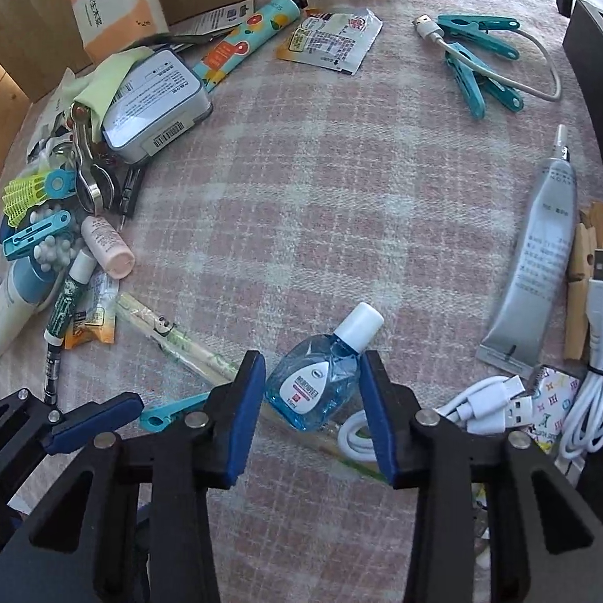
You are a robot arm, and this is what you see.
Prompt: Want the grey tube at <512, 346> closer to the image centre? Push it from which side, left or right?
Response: Right.

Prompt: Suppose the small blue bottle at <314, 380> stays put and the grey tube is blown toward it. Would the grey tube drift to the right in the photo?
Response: No.

